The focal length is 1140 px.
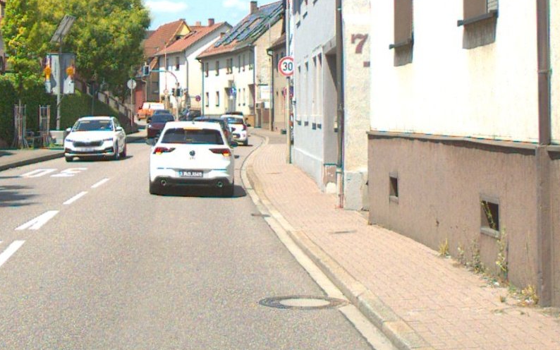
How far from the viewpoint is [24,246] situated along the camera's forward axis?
13474 millimetres

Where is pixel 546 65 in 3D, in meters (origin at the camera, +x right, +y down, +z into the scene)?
(2.00, -0.79, 8.74)

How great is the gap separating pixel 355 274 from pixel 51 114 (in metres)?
43.2

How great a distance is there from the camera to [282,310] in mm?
9567

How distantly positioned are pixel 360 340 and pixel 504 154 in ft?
8.67

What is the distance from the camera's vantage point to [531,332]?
26.3ft

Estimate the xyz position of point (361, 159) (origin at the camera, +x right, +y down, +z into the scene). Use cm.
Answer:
(140, -26, 2002)

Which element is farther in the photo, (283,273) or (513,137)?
(283,273)

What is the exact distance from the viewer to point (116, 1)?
205ft

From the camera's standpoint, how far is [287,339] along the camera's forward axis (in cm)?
817

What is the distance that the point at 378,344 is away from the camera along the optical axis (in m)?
8.11

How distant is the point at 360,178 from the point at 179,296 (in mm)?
10052

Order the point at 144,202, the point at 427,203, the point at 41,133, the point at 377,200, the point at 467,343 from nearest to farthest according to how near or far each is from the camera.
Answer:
the point at 467,343 < the point at 427,203 < the point at 377,200 < the point at 144,202 < the point at 41,133

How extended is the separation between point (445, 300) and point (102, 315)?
110 inches

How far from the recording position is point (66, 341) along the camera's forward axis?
796 centimetres

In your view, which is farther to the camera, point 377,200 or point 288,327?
point 377,200

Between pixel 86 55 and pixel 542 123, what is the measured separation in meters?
52.4

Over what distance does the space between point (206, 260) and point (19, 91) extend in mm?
34076

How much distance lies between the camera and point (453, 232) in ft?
38.9

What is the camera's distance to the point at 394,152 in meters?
14.9

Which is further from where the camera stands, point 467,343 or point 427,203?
point 427,203

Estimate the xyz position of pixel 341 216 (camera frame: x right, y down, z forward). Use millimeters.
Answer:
(981, 647, 18638)

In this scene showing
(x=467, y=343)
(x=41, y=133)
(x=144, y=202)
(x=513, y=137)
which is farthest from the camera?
(x=41, y=133)
